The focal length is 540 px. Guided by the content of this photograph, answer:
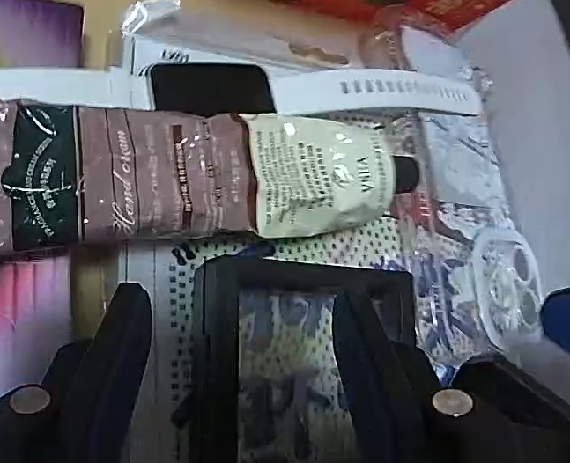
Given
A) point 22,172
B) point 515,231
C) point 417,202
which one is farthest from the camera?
point 515,231

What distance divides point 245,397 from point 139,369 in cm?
5.7

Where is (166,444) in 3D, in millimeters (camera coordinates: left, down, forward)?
(32, 61, 142)

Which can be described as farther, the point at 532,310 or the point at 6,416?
the point at 532,310

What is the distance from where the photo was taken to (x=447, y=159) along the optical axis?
0.210m

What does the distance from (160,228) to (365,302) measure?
54 mm

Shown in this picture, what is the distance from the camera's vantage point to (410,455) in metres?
0.075

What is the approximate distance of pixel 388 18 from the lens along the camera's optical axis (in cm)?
21.7

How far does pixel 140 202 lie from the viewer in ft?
0.428

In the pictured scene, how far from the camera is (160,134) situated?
5.41 inches

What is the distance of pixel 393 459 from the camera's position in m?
0.076

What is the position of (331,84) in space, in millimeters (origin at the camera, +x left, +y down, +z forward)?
(-17, -51, 185)

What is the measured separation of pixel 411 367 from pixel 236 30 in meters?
0.156

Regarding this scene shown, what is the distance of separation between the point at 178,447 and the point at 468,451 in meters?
0.095

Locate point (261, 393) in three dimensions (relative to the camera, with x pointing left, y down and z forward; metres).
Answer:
(0.006, 0.049, 0.157)

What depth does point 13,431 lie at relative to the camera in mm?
70

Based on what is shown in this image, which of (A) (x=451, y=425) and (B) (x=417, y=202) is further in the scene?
(B) (x=417, y=202)

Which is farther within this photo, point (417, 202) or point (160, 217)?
point (417, 202)

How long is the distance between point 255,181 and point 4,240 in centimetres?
6.8

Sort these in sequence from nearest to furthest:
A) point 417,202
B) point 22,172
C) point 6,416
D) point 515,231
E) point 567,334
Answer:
point 6,416 < point 22,172 < point 567,334 < point 417,202 < point 515,231

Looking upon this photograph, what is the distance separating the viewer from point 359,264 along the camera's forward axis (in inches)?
7.07

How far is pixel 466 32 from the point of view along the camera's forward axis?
24.8 cm
